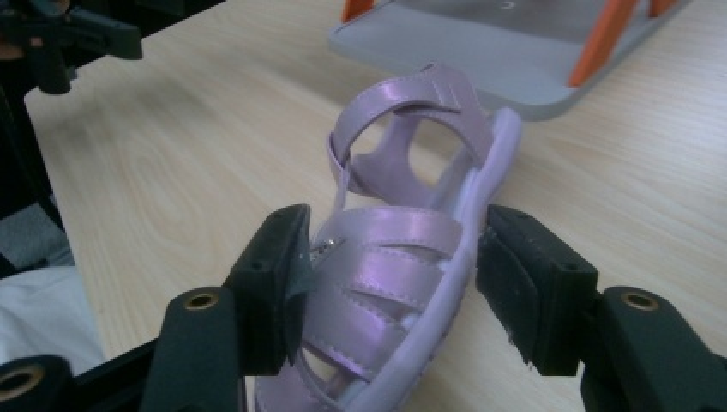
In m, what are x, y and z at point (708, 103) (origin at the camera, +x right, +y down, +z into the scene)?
(0.200, -0.059, 0.214)

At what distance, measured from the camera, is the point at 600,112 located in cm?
22.7

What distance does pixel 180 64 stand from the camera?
1.356 feet

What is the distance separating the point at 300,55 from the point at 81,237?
0.243 metres

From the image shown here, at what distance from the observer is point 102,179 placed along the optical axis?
28.8cm

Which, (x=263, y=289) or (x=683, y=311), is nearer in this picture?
(x=263, y=289)

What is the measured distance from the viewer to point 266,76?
1.150 feet

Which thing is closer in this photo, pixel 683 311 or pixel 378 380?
pixel 378 380

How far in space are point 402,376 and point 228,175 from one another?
211 mm

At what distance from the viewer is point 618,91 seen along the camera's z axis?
0.237 meters

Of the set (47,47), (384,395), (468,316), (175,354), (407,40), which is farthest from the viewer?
(407,40)

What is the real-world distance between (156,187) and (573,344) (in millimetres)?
273

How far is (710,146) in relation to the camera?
0.193m

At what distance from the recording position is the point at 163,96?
364 millimetres

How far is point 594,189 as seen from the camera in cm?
18.9

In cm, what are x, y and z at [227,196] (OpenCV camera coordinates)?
(-8.9, -0.6, 24.4)

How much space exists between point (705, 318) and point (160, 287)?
24.9 cm

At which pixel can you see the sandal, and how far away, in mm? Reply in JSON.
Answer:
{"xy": [403, 258], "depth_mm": 88}
